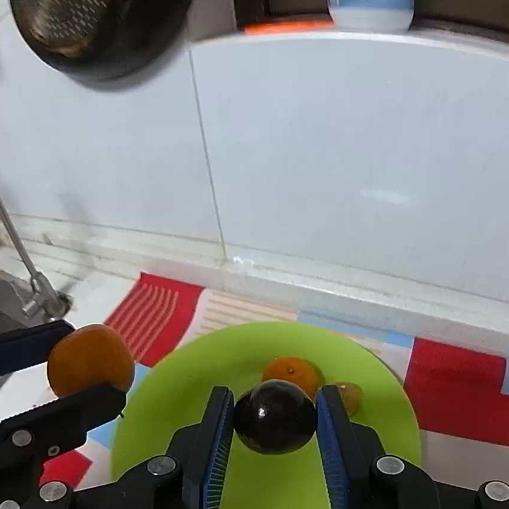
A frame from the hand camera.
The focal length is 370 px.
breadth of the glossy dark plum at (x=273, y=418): 1 inch
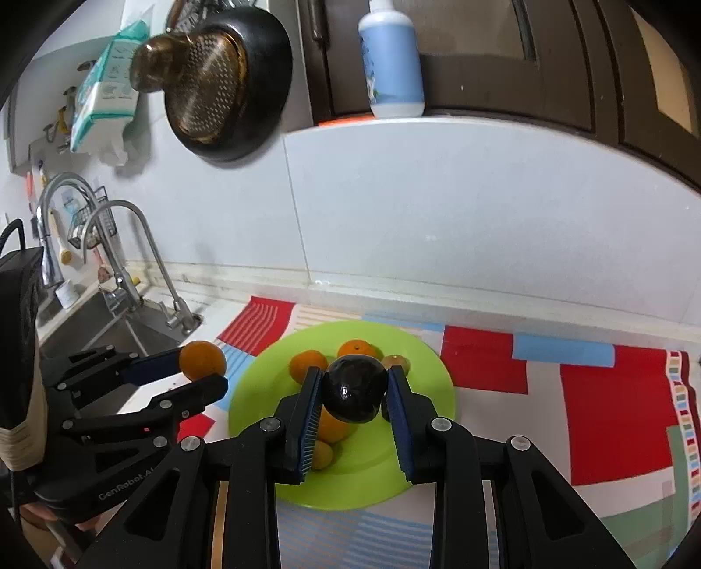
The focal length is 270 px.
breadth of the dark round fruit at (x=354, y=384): 1 inch
